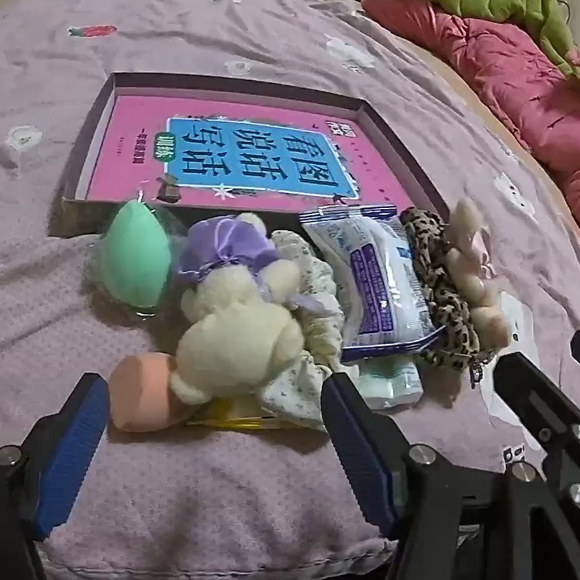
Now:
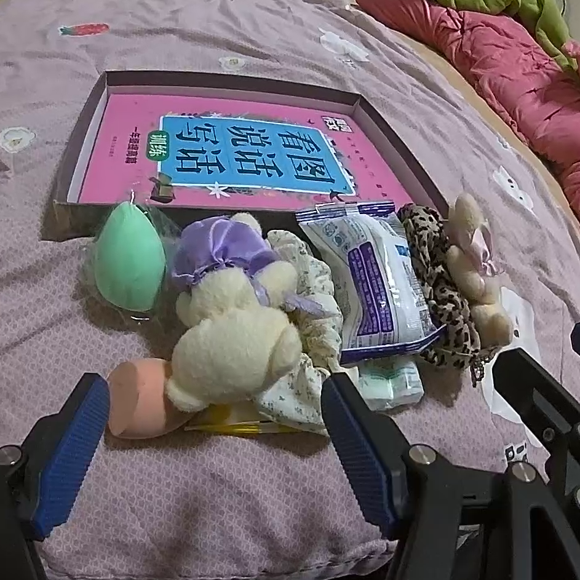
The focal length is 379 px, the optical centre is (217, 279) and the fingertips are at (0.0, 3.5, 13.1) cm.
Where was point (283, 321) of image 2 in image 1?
[285, 317]
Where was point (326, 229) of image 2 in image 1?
[329, 231]
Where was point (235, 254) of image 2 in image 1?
[240, 252]
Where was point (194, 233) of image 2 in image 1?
[199, 232]
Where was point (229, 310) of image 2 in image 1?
[233, 305]
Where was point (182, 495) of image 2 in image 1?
[183, 489]
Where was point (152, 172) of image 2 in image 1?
[158, 172]
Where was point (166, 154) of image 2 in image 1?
[172, 155]
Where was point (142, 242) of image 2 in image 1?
[149, 239]
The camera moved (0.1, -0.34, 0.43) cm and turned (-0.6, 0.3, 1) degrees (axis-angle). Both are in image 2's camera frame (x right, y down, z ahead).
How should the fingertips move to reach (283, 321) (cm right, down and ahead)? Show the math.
Same point in image 1: (285, 317)
Lens distortion: small
Without the rotation = (285, 317) rotated by (0.6, -0.3, -1) degrees = (284, 312)
Disparity in y = 312 - 321 = -9 px, too small to triangulate
Depth by eye: about 16.2 cm
Right of the camera = (x - centre x) * depth / focal length = (283 - 217) * 16.2 / 379 = 2.8 cm
Down from the camera = (y - centre y) * depth / focal length = (321 - 279) * 16.2 / 379 = 1.8 cm
From the fingertips = (right, down, depth) - fingertips = (2.8, 1.8, 16.2) - (0.0, 3.5, 13.1) = (2.8, -1.7, 3.1) cm
Between the fingers? no
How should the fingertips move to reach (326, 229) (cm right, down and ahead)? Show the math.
Same point in image 1: (329, 231)
Lens distortion: small
Without the rotation = (329, 231) rotated by (0.6, -0.3, -1) degrees = (326, 225)
Disparity in y = 225 - 229 = -4 px, too small to triangulate
Depth by eye: about 22.2 cm
Right of the camera: about 6.6 cm
Down from the camera: about -3.1 cm
From the fingertips = (right, down, depth) - fingertips = (6.6, -3.1, 22.2) - (0.0, 3.5, 13.1) = (6.6, -6.6, 9.1) cm
Between the fingers? no
